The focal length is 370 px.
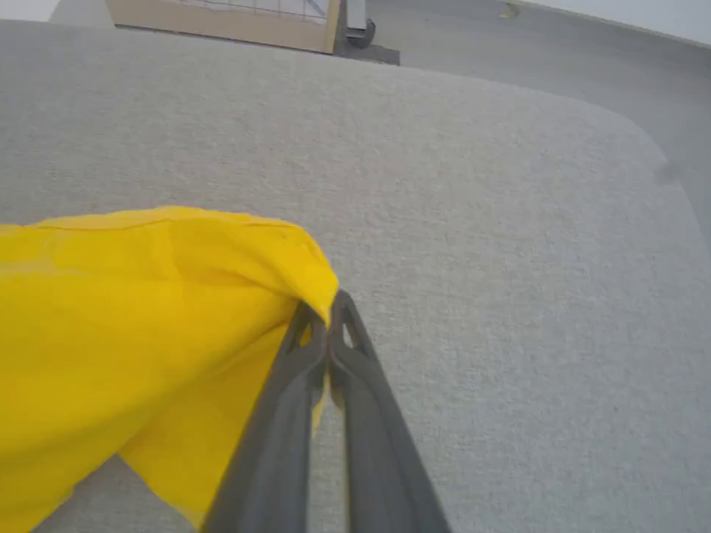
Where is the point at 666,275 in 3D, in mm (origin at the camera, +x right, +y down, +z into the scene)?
(241, 7, 304)

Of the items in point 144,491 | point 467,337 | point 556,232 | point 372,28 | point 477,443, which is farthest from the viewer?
point 372,28

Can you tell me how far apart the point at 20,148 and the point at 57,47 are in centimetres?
10.4

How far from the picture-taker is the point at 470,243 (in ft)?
0.86

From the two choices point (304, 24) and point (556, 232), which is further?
point (304, 24)

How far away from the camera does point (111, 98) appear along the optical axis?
9.47 inches

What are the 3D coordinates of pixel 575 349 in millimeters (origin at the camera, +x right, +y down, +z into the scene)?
(144, 54, 256)

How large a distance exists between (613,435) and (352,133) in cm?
26.4

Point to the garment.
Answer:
(24, 333)

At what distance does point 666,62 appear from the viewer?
40.63 inches

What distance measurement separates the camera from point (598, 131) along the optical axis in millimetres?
354

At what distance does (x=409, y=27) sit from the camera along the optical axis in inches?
35.26

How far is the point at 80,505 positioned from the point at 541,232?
12.92 inches

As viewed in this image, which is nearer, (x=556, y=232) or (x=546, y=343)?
(x=546, y=343)

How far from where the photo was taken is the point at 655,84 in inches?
38.73

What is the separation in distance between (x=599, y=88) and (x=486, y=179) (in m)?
0.89

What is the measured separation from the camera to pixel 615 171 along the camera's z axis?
0.34 meters

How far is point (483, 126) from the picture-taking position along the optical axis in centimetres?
31.3
